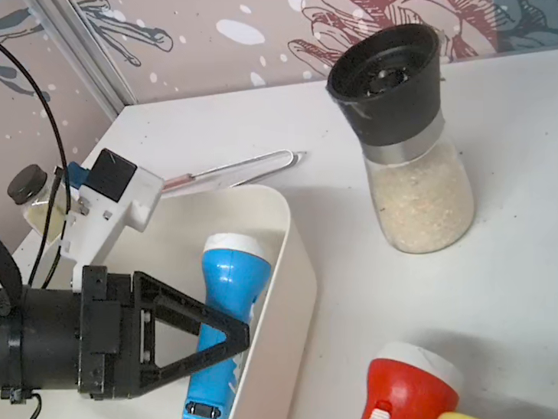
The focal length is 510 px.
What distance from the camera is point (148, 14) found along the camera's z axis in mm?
698

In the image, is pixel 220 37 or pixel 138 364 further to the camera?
pixel 220 37

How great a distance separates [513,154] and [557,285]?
114 millimetres

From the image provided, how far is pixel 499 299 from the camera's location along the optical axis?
0.331 meters

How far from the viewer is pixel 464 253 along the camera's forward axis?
14.33 inches

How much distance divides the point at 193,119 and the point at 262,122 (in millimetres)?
122

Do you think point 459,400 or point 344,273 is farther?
point 344,273

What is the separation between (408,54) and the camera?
1.040ft

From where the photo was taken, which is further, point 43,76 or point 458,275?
point 43,76

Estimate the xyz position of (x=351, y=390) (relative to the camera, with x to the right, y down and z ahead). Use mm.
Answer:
(45, 108, 325)

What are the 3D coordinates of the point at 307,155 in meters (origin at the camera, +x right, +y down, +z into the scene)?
(0.023, -0.045, 0.511)

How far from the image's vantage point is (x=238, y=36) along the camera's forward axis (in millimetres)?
655

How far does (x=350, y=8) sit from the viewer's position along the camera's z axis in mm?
572

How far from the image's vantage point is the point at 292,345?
12.84 inches

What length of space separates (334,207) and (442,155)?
4.83 inches

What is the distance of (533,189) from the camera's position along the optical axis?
379 millimetres

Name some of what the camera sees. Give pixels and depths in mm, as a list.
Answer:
- blue flashlight (232, 275): 325 mm
- black-capped grinder jar (410, 164): 335 mm

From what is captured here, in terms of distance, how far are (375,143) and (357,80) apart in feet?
0.118
